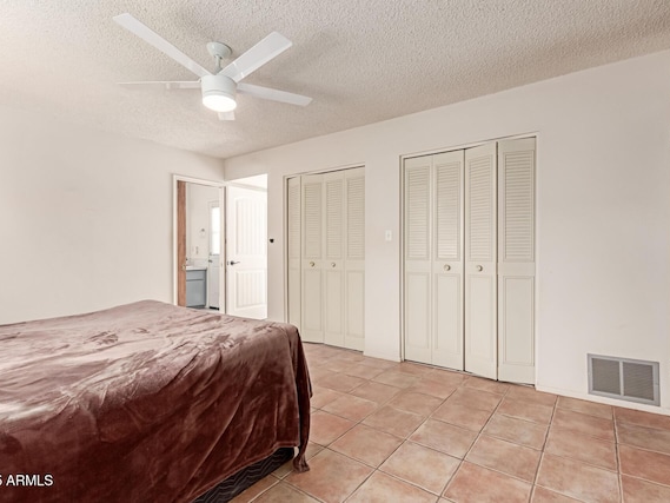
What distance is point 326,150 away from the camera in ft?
13.1

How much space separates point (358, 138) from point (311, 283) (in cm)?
178

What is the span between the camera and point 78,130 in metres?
3.68

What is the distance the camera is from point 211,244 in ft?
20.9

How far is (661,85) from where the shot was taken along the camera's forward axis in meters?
2.27

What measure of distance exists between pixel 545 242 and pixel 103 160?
175 inches

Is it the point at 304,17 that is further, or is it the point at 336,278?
the point at 336,278

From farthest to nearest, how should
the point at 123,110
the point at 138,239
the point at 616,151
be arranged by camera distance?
the point at 138,239
the point at 123,110
the point at 616,151

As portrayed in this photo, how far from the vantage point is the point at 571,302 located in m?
2.57

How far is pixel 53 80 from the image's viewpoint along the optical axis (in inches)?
108

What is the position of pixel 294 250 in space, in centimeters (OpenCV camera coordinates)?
(-50, -2, 439)

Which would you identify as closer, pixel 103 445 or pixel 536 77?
pixel 103 445

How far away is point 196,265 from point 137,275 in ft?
7.88

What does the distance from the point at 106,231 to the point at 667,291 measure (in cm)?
503

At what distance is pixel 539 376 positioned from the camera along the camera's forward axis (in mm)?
2703

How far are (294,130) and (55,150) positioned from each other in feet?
7.78

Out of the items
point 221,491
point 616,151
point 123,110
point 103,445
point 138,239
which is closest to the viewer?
point 103,445

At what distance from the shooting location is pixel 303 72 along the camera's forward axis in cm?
258

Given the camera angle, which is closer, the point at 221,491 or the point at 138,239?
the point at 221,491

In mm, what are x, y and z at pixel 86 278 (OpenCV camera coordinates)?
(-2608, 285, 3742)

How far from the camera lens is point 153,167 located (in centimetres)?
427

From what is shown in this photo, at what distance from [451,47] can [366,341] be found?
2.75m

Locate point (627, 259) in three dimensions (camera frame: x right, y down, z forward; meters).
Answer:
(2.05, 0.06, 2.37)
